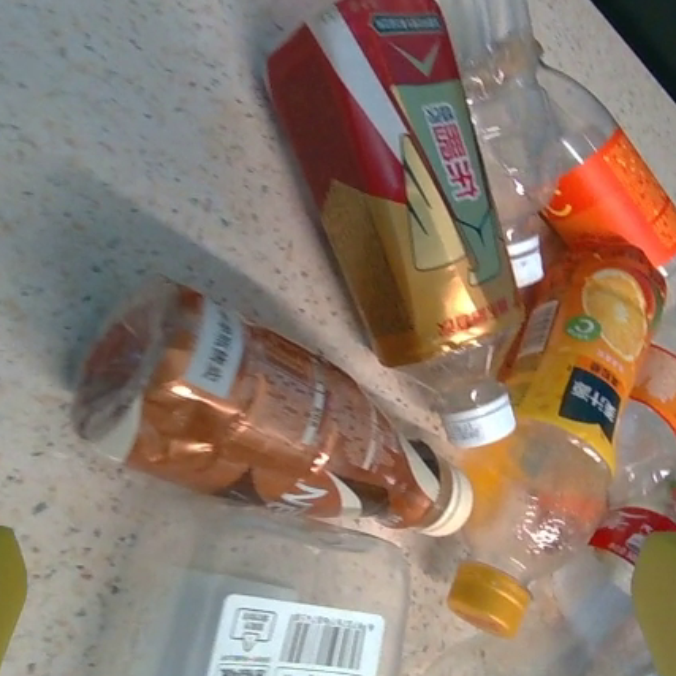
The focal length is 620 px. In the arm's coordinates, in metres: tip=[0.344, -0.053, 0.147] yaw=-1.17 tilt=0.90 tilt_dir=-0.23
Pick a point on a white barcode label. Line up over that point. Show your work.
White barcode label: at (288, 659)
Going straight down, the gripper lands at: (81, 509)
Error right in the picture ≈ 0.049 m
Error up in the picture ≈ -0.041 m
Picture right, in the arm's axes = (cos(yaw), sin(yaw)) = (cos(-1.17), sin(-1.17)) = (0.390, -0.921)
Picture up, in the arm's axes = (-sin(yaw), cos(yaw)) = (0.921, 0.390)
Move = error right × picture right + error up × picture up = 0.049 × (0.390, -0.921) + (-0.041) × (0.921, 0.390) = (-0.019, -0.061) m
Target = tip + move = (0.344, -0.053) + (-0.019, -0.061) = (0.325, -0.114) m
Length of the move = √((-0.019)² + (-0.061)²) = 0.064 m
Lined up before the move (within 0.02 m)? 0.064 ≥ 0.02, so no
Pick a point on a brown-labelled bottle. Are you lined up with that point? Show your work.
Brown-labelled bottle: at (200, 398)
Going straight down, the gripper lands at: (81, 509)
Error right in the picture ≈ 0.011 m
Error up in the picture ≈ 0.031 m
Picture right, in the arm's axes = (cos(yaw), sin(yaw)) = (cos(-1.17), sin(-1.17)) = (0.390, -0.921)
Picture up, in the arm's axes = (-sin(yaw), cos(yaw)) = (0.921, 0.390)
Move = error right × picture right + error up × picture up = 0.011 × (0.390, -0.921) + 0.031 × (0.921, 0.390) = (0.033, 0.002) m
Target = tip + move = (0.344, -0.053) + (0.033, 0.002) = (0.377, -0.051) m
Length of the move = √(0.033² + 0.002²) = 0.033 m
Lined up (within 0.02 m)? 0.033 ≥ 0.02, so no
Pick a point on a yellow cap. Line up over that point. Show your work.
Yellow cap: at (488, 597)
Going straight down, the gripper lands at: (81, 509)
Error right in the picture ≈ 0.148 m
Error up in the picture ≈ -0.037 m
Picture right, in the arm's axes = (cos(yaw), sin(yaw)) = (cos(-1.17), sin(-1.17)) = (0.390, -0.921)
Picture up, in the arm's axes = (-sin(yaw), cos(yaw)) = (0.921, 0.390)
Move = error right × picture right + error up × picture up = 0.148 × (0.390, -0.921) + (-0.037) × (0.921, 0.390) = (0.024, -0.151) m
Target = tip + move = (0.344, -0.053) + (0.024, -0.151) = (0.368, -0.204) m
Length of the move = √(0.024² + (-0.151)²) = 0.153 m
Lined up before the move (within 0.02 m)? 0.153 ≥ 0.02, so no
